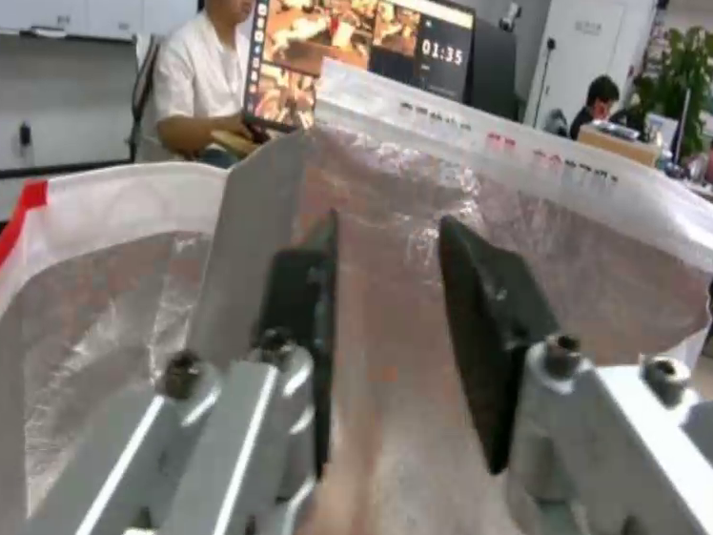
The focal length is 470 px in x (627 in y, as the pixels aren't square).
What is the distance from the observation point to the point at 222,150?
63.45 inches

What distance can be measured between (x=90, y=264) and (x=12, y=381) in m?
0.045

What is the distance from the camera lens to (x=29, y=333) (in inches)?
7.04

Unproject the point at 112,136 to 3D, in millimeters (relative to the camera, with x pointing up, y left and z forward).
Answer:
(613, 1516, 2828)

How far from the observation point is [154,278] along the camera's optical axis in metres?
0.240

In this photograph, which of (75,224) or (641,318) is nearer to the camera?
(75,224)

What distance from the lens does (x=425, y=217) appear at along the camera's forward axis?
0.333 metres

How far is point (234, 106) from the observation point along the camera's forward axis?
78.73 inches

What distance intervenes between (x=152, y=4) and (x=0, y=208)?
1202mm

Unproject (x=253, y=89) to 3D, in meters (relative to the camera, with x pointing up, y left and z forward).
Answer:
(0.374, 0.287, 1.273)

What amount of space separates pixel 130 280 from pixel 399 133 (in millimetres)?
192

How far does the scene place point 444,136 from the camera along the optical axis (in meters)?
0.331

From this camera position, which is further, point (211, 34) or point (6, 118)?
point (6, 118)

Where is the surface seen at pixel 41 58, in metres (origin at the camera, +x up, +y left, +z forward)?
(0.830, 1.669, 2.380)

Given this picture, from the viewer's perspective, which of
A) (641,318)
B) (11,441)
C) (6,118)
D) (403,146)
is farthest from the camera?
(6,118)

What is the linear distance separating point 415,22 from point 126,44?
2.012 metres

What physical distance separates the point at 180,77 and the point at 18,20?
1037 millimetres

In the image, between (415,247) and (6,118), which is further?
(6,118)

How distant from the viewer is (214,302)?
27.9 cm

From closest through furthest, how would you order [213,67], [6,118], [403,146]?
[403,146]
[213,67]
[6,118]

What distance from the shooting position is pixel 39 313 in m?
0.183

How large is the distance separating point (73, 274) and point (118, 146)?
3.062m

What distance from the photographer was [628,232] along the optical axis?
0.264 m
